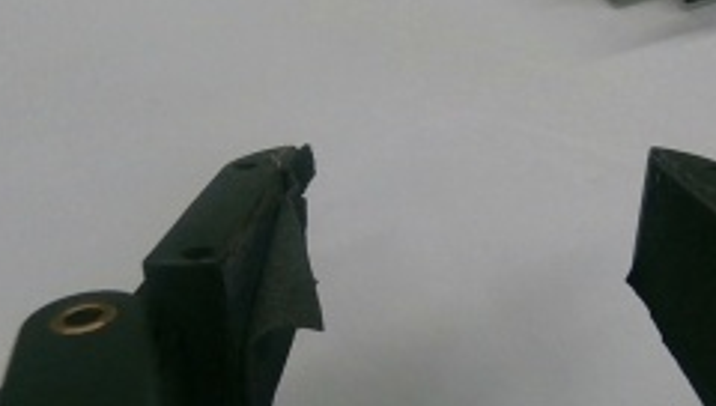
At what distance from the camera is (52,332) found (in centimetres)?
7.5

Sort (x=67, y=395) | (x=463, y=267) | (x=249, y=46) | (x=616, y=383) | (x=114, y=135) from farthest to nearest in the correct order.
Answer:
1. (x=249, y=46)
2. (x=114, y=135)
3. (x=463, y=267)
4. (x=616, y=383)
5. (x=67, y=395)

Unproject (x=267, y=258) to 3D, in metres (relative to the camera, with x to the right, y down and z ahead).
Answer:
(-0.012, 0.008, 0.092)

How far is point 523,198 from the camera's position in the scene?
170 millimetres

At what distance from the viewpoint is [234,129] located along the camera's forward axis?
187 mm

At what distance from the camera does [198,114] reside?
19.1cm

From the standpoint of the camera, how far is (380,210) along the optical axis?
0.551ft

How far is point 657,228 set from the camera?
3.79 inches

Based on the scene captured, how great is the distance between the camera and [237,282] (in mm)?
82

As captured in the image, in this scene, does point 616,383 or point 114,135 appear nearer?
point 616,383

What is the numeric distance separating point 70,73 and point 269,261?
0.451 feet

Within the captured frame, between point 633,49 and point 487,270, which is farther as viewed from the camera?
point 633,49

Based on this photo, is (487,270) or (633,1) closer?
(487,270)

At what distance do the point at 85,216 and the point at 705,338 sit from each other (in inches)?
5.62

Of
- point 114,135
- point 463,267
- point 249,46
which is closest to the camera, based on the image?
point 463,267

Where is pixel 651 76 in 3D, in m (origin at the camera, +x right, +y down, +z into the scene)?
(0.096, -0.041, 0.203)

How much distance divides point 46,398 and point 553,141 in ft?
0.50

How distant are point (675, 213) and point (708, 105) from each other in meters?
0.12

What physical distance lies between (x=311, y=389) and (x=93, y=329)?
70 millimetres

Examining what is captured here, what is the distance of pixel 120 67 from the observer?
0.669ft

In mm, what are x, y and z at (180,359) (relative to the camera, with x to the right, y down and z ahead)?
(-21, 19, 81)

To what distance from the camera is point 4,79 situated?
200 mm

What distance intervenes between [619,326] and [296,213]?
0.09m
